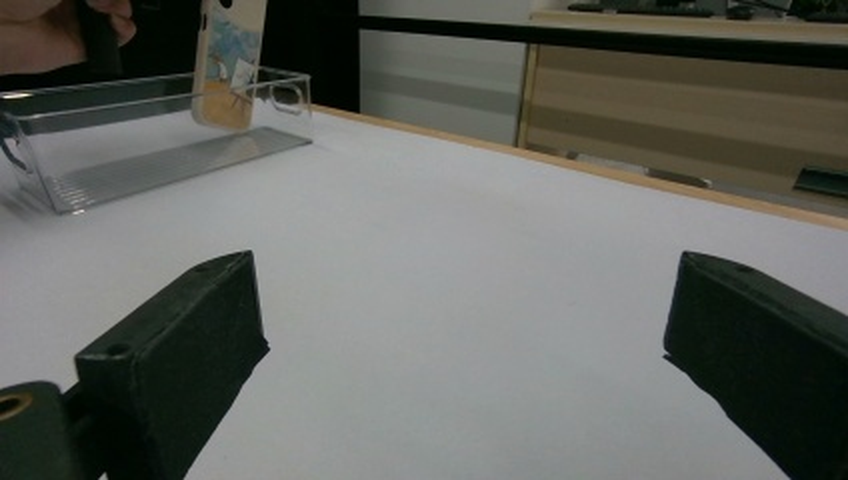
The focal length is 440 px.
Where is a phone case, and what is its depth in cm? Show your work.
Location: (225, 71)
Endpoints: (196, 59), (257, 66)
Apparent size = √((257 - 196)² + (66 - 59)²) = 61 px
Physical size ≈ 6.2 cm
Depth = focal length × physical size / apparent size = 440 × 6.2 / 61 = 44.7 cm
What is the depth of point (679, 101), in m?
1.25
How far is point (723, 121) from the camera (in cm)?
121.2
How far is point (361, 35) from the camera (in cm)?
175.9
